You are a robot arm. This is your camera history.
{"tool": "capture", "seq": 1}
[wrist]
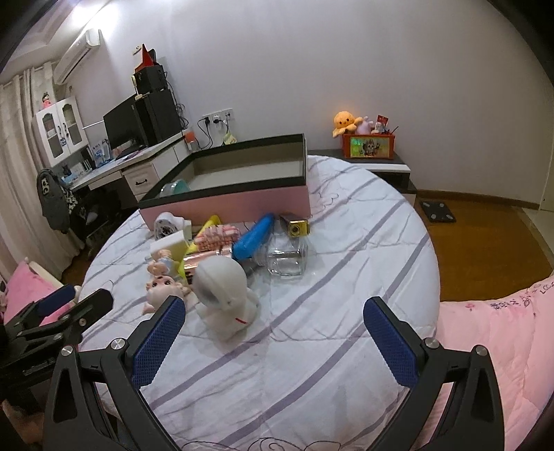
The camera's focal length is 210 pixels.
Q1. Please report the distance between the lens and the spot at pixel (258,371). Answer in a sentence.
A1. The spot at pixel (258,371) sits 14.0 cm from the camera.

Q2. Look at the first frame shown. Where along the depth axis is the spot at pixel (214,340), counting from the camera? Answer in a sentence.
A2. The distance between the camera and the spot at pixel (214,340) comes out to 16.5 cm.

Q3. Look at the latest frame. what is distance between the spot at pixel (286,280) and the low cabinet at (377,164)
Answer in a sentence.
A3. The straight-line distance between the spot at pixel (286,280) and the low cabinet at (377,164) is 112.3 cm.

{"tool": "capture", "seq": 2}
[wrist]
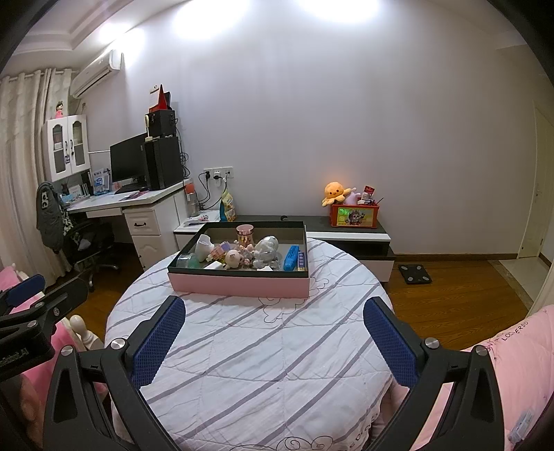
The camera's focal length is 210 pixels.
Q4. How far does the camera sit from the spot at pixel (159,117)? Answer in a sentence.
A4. The photo places the spot at pixel (159,117) at a depth of 114.4 cm.

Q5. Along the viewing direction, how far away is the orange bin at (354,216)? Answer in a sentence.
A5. The orange bin at (354,216) sits 132.4 cm from the camera.

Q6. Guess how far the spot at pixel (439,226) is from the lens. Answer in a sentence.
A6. Along the camera's viewing axis, the spot at pixel (439,226) is 143.6 cm out.

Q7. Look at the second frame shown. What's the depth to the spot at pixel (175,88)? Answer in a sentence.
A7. Looking through the camera, the spot at pixel (175,88) is about 128.0 cm away.

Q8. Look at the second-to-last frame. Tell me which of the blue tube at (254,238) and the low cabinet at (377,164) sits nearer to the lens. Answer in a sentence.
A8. Of the low cabinet at (377,164) and the blue tube at (254,238), the one nearer the lens is the blue tube.

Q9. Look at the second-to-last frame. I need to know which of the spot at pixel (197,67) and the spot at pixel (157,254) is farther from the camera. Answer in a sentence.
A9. As for the spot at pixel (197,67) and the spot at pixel (157,254), the farther away is the spot at pixel (197,67).

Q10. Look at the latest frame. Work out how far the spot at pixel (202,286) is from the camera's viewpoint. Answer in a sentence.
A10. The depth of the spot at pixel (202,286) is 38.9 cm.

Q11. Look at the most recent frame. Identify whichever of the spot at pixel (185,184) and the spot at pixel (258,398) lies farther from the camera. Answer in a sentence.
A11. Between the spot at pixel (258,398) and the spot at pixel (185,184), the one that lies farther from the camera is the spot at pixel (185,184).

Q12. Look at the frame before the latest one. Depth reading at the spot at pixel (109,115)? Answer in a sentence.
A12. The spot at pixel (109,115) is at a depth of 119.3 cm.

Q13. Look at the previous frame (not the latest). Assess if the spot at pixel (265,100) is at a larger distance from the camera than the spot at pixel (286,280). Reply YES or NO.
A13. YES

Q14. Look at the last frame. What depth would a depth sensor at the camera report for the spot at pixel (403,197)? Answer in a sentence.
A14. The camera sees the spot at pixel (403,197) at a depth of 141.1 cm.

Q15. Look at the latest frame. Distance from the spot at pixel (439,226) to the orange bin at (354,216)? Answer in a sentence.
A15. The direct distance between the orange bin at (354,216) and the spot at pixel (439,226) works out to 92.3 cm.

